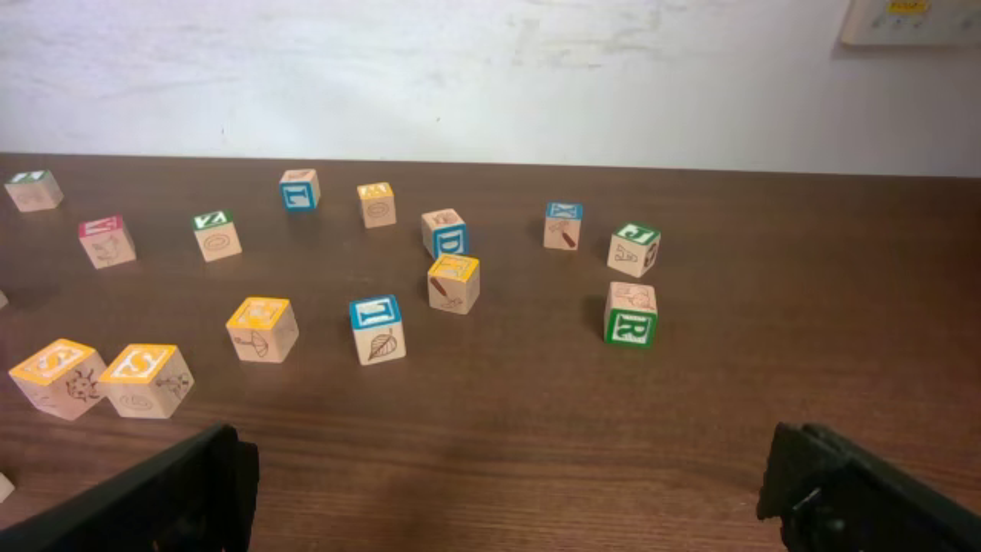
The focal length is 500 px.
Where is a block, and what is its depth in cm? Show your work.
Position in the image: (55, 376)
Edges: (43, 349), (86, 410)
Apparent size = sqrt((86 - 43)^2 + (410 - 349)^2) = 75 px
Physical size ≈ 4.4 cm
Distance from the camera = focal length * physical size / apparent size = 500 * 4.4 / 75 = 29.3 cm
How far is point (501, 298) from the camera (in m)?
0.382
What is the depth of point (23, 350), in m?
0.333
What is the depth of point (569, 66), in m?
0.539
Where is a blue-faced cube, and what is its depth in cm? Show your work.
Position in the image: (298, 183)
Edges: (297, 171), (302, 210)
Apparent size = sqrt((302 - 297)^2 + (210 - 171)^2) = 39 px
Physical size ≈ 3.9 cm
Distance from the camera = focal length * physical size / apparent size = 500 * 3.9 / 39 = 50.0 cm
